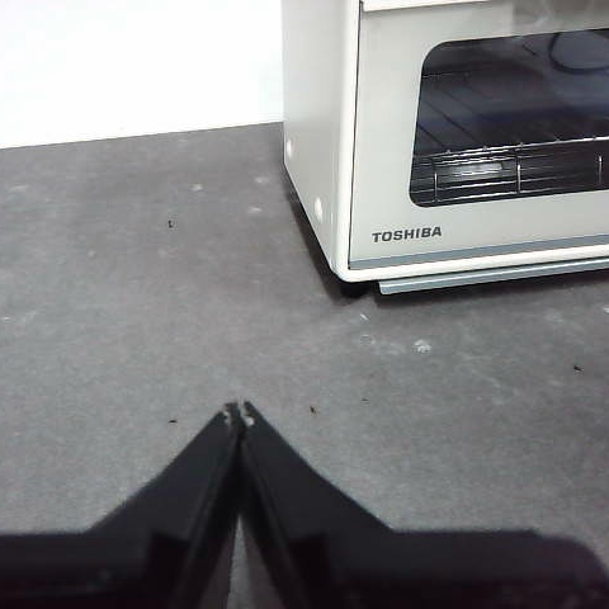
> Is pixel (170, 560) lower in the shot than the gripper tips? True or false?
True.
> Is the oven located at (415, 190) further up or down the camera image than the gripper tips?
In the camera image, the oven located at (415, 190) appears further up.
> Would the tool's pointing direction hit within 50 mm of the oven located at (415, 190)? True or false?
False.
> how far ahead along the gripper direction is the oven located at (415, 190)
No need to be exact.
The remaining forward travel before the fingers are even with the oven located at (415, 190) is 0.23 m.
